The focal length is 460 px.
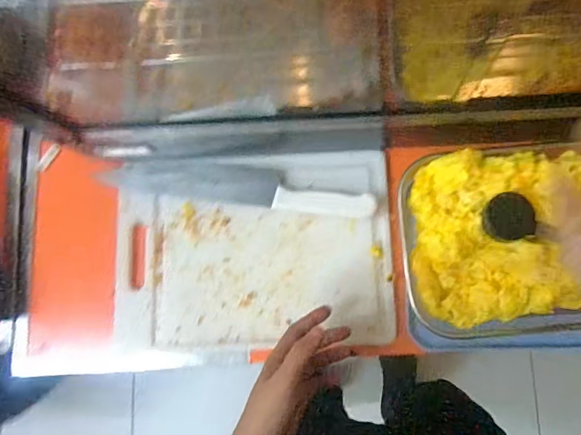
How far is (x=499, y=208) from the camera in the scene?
498 millimetres

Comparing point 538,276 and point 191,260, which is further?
point 191,260

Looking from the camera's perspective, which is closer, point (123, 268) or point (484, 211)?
point (484, 211)

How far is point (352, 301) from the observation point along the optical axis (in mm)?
570

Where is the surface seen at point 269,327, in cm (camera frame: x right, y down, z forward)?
(-2.4, 13.8, 58.8)

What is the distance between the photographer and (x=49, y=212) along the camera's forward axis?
641 mm

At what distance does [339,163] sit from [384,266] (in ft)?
0.485

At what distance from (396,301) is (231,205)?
243 mm

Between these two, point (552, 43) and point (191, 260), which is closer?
point (552, 43)

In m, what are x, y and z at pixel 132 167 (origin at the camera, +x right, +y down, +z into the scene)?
(-0.200, -0.065, 0.620)

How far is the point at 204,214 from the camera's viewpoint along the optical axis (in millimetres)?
611

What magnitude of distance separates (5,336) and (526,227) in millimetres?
657

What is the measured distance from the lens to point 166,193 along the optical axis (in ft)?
2.030

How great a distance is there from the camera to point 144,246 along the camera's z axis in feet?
2.055

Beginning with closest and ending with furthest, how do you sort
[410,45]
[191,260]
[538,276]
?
[538,276]
[410,45]
[191,260]

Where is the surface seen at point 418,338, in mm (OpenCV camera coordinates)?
(159, 150, 556)

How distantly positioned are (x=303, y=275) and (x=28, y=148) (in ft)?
1.350

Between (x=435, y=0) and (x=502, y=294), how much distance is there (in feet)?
1.142

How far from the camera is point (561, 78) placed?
0.509 metres

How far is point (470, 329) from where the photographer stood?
0.511 m

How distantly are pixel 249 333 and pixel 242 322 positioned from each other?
1.6 centimetres

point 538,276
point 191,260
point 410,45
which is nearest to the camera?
point 538,276

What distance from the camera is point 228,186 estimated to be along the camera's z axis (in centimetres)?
60.3
